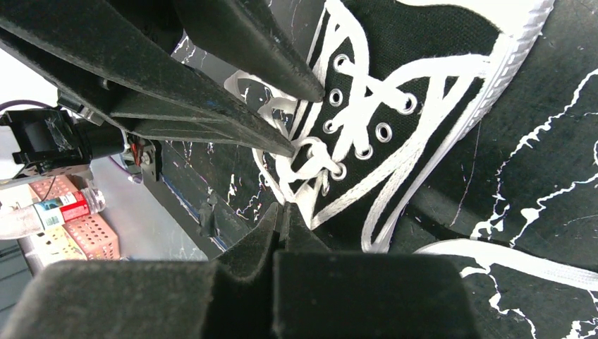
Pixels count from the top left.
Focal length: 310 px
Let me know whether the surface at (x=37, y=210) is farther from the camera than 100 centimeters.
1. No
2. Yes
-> 1. No
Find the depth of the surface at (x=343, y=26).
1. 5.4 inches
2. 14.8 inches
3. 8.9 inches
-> 1. 5.4 inches
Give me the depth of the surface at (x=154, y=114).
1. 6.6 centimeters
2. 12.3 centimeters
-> 2. 12.3 centimeters
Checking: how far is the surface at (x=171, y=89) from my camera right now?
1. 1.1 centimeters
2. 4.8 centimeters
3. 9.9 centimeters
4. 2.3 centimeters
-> 3. 9.9 centimeters
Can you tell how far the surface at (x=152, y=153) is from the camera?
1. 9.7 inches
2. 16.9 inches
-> 2. 16.9 inches
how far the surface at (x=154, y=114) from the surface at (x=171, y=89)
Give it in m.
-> 0.029 meters
